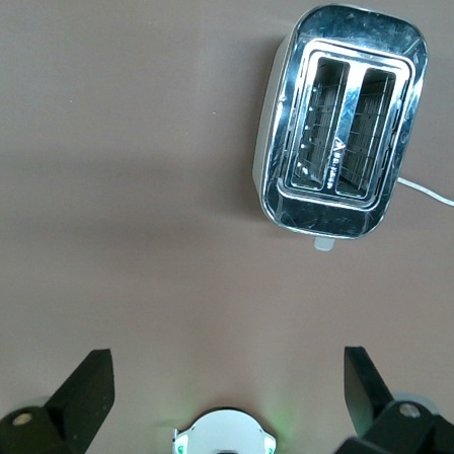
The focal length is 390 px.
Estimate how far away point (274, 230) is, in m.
0.64
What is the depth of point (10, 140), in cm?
58.1
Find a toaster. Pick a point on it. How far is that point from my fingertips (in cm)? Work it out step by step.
Where the fingertips would meet: pixel (229, 355), depth: about 16.4 cm
Toaster: pixel (344, 135), depth: about 43.2 cm
Forward = object depth - fingertip depth = 43.2 - 16.4 = 26.8 cm
Right of the fingertips: about 10.9 cm
Down from the fingertips: about -14.5 cm
Total distance = sqrt(forward^2 + right^2 + down^2) = sqrt(26.8^2 + 10.9^2 + (-14.5)^2) = 32.4 cm
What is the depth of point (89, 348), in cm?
67.8
